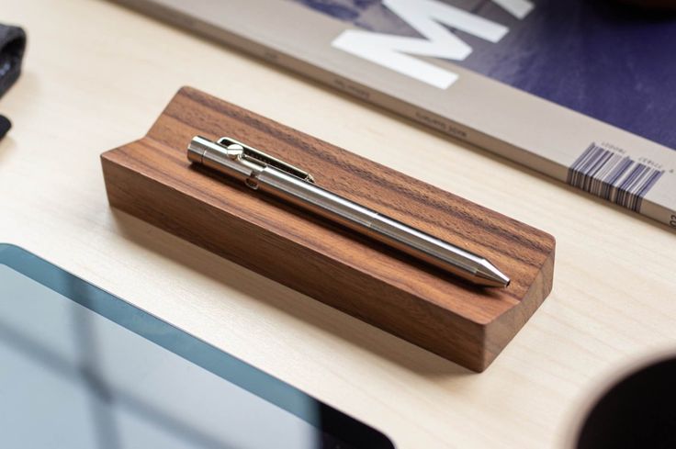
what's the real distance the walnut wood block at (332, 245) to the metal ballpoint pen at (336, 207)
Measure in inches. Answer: 0.6 inches
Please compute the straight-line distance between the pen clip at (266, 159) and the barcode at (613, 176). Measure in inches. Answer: 5.1 inches
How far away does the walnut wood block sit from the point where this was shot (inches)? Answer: 21.2 inches
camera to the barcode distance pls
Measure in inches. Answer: 23.0 inches
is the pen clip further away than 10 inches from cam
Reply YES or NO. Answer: YES
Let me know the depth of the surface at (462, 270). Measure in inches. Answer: 20.7 inches
